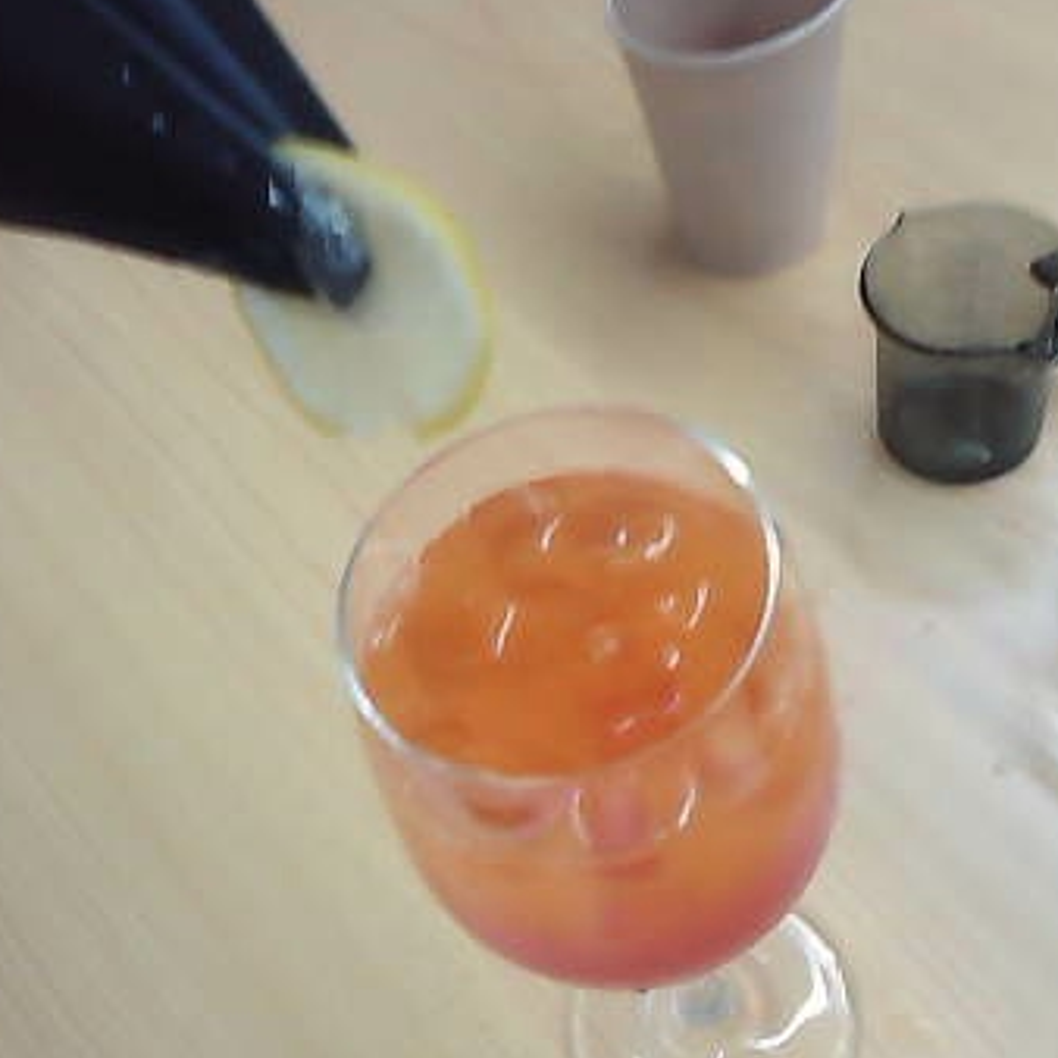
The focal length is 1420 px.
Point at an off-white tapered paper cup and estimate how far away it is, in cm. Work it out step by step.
Pixel: (724, 23)
Edge pixels: (643, 106), (837, 106)
Apparent size = 837 − 643 = 194 px
Physical size ≈ 6.2 cm
Depth = focal length × physical size ÷ apparent size = 1420 × 6.2 ÷ 194 = 45.4 cm
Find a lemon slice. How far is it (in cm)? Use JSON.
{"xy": [399, 358], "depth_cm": 20.0}
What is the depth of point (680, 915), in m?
0.206
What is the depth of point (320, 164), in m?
0.186
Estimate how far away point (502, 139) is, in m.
0.565
